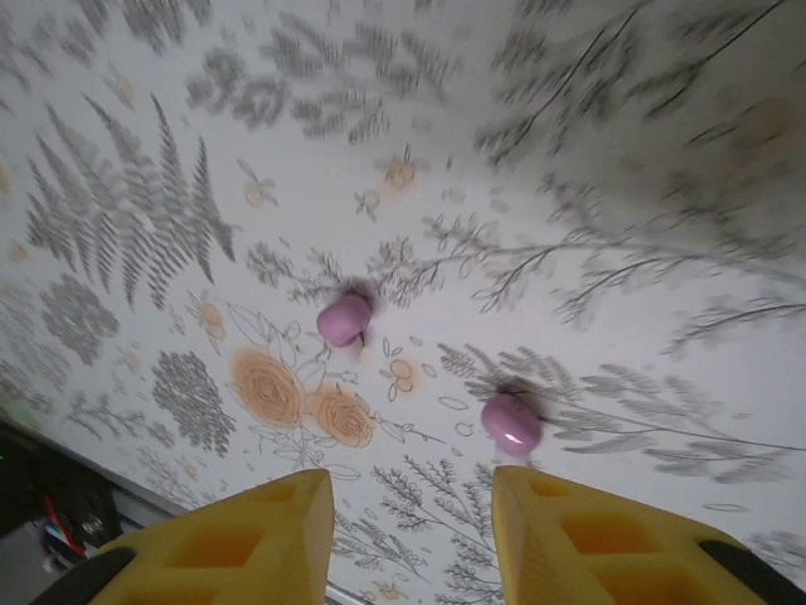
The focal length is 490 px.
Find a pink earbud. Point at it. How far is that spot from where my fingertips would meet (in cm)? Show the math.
Where the fingertips would meet: pixel (412, 489), depth ≈ 9.3 cm
Pink earbud: pixel (343, 319), depth ≈ 17.5 cm
Ahead = object depth − fingertip depth = 17.5 − 9.3 = 8.2 cm
Right of the fingertips ≈ -2.4 cm
Down from the fingertips ≈ -2.9 cm
Straight-line distance = √(ahead² + right² + down²) = √(8.2² + (-2.4)² + (-2.9)²) = 9.0 cm
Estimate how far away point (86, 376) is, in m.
0.300
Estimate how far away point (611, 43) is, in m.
0.120
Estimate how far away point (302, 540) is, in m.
0.069
